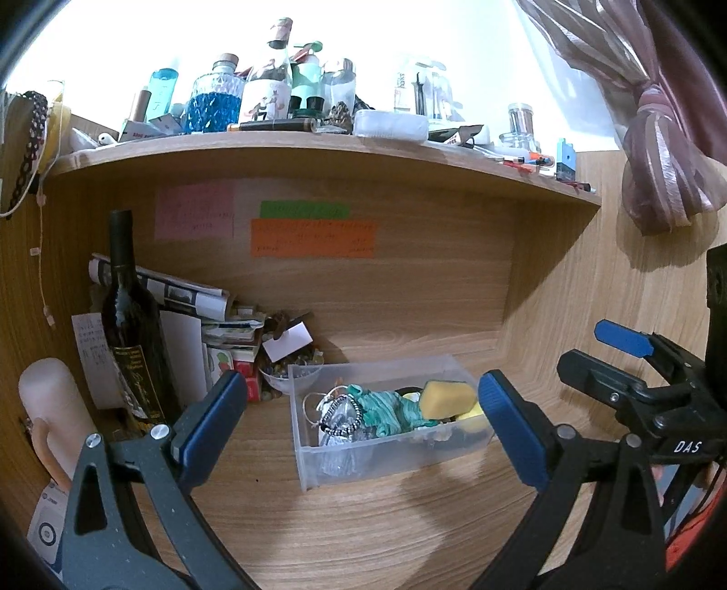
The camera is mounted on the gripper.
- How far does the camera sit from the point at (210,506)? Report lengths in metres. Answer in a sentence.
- The depth of the point at (210,506) is 0.196 m.
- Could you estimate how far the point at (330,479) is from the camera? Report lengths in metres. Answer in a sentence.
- The distance between the lens and the point at (330,479) is 0.251 m.
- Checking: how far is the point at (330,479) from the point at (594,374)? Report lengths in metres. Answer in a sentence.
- The real-world distance between the point at (330,479) and the point at (594,374) is approximately 0.268 m.
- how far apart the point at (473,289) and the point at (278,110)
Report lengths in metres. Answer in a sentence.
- The segment joining the point at (473,289) and the point at (278,110) has a length of 0.475 m.
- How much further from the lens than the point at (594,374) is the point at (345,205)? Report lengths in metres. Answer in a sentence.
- The point at (345,205) is more remote from the camera than the point at (594,374) by 0.338 m.
